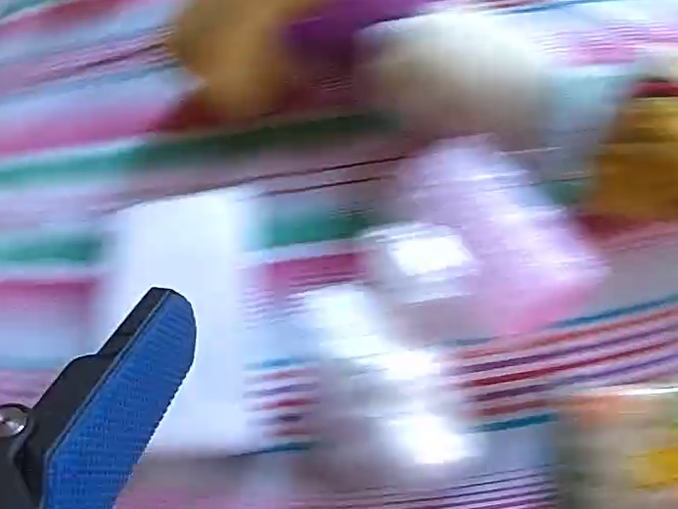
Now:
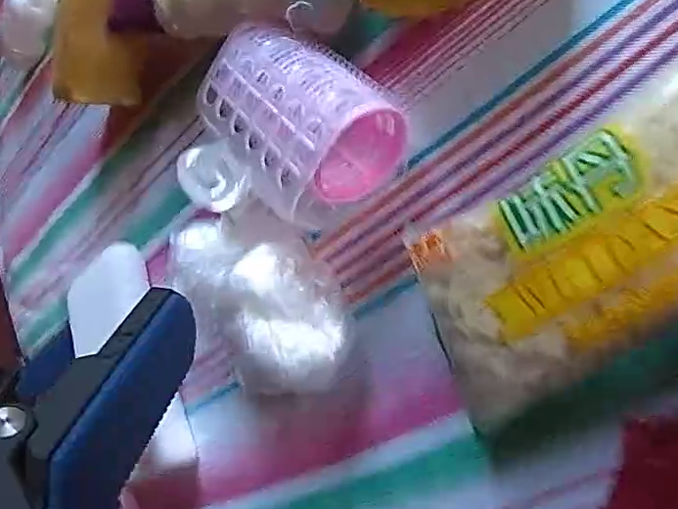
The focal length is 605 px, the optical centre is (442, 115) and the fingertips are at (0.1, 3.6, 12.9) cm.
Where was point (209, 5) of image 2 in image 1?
[436, 108]
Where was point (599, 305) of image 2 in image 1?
out of view
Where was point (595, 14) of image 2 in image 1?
out of view
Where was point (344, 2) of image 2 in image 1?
[566, 169]
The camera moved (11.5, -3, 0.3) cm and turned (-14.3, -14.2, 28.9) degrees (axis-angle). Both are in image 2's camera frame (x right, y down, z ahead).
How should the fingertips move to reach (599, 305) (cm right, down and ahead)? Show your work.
Same point in image 1: out of view, so can't triangulate
Depth by eye ≈ 12.3 cm
Right of the camera ≈ 3.4 cm
Down from the camera ≈ 4.1 cm
Offset = (right, down, depth) − fingertips = (3.4, 4.1, 12.3) − (0.1, 3.6, 12.9) = (3.3, 0.5, -0.6) cm
Between the fingers? maybe
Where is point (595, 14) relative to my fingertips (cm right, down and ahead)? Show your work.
Same point in image 1: out of view, so can't triangulate
Depth by eye ≈ 16.3 cm
Right of the camera = (x − centre x) × depth ÷ focal length = (595 − 442) × 16.3 ÷ 605 = 4.1 cm
Down from the camera = (y − centre y) × depth ÷ focal length = (14 − 115) × 16.3 ÷ 605 = -2.7 cm
Offset = (right, down, depth) − fingertips = (4.1, -2.7, 16.3) − (0.1, 3.6, 12.9) = (4.0, -6.3, 3.4) cm
Between the fingers? no
